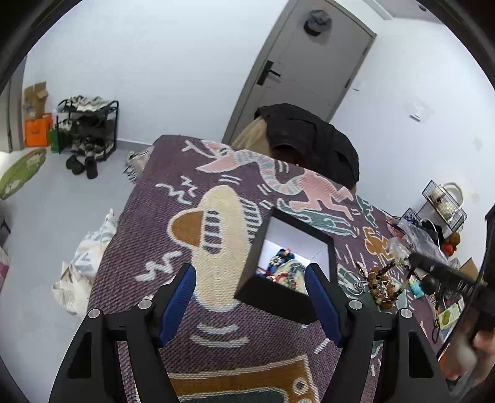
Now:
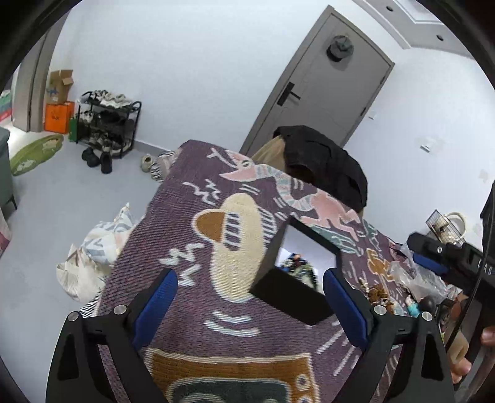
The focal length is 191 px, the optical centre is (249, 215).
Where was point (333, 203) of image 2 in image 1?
[323, 182]
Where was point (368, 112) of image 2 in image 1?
[352, 84]
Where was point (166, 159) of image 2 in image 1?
[141, 159]
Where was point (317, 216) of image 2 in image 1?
[307, 199]
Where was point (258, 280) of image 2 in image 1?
[242, 285]
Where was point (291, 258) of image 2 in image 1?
[279, 254]
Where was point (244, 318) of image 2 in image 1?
[231, 327]
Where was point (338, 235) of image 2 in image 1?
[331, 216]
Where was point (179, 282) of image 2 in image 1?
hidden
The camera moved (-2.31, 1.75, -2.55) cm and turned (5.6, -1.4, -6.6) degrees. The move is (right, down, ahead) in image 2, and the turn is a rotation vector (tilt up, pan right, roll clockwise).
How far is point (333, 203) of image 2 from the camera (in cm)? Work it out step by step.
In image 1: (323, 182)
Lens distortion: too large to triangulate
Depth by eye ≈ 51.1 cm
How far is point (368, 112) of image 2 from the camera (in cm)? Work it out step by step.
In image 1: (352, 84)
Lens distortion: too large to triangulate
Depth by eye ≈ 137.5 cm
